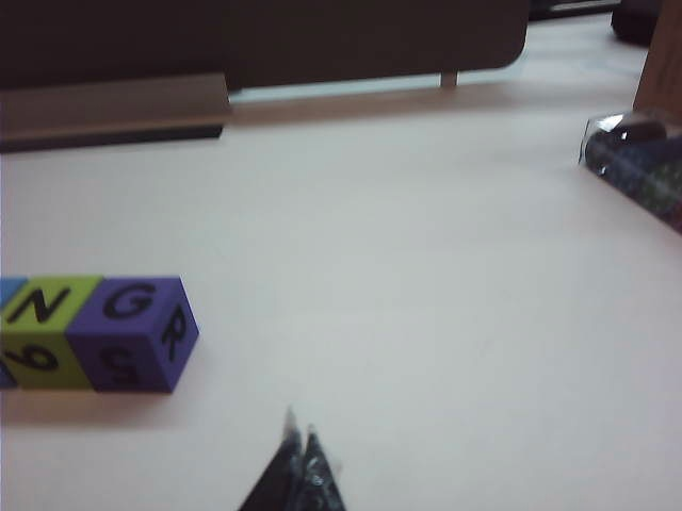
- How far away is the lime green block at (38, 357) from the hand's fingertips?
(A) 40.1 inches (B) 10.3 inches (C) 5.2 inches (D) 20.3 inches
- (B)
